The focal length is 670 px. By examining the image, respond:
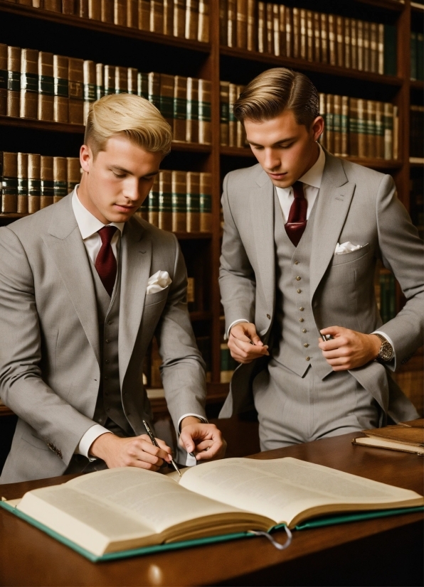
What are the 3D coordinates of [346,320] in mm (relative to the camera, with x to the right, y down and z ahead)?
(407, 83, 2039)

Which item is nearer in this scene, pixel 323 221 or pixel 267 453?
pixel 267 453

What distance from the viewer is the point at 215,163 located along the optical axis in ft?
10.1

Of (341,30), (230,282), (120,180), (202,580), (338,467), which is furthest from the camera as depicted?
(341,30)

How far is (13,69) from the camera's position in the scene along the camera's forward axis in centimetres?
258

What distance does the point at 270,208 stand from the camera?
2.08m

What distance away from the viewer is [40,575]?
95cm

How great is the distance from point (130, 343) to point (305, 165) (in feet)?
2.44

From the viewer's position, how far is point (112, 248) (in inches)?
74.5

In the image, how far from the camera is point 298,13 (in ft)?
10.8

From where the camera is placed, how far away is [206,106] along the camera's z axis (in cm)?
305

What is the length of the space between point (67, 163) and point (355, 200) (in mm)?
1252

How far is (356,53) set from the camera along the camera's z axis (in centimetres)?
351

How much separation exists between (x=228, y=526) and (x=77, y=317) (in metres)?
0.90

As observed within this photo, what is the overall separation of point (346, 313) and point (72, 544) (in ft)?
4.13

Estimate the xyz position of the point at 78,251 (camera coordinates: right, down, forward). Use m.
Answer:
(-0.36, -0.11, 1.80)

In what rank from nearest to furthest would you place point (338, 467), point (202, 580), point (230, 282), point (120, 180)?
point (202, 580) < point (338, 467) < point (120, 180) < point (230, 282)

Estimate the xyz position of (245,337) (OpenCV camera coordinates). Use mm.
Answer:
(98, 129, 1943)

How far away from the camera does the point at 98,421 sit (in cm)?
179

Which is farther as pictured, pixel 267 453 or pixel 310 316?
pixel 310 316

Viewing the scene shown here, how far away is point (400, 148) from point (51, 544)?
3.14 m

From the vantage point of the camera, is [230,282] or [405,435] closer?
[405,435]

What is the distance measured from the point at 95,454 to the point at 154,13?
2.06 m
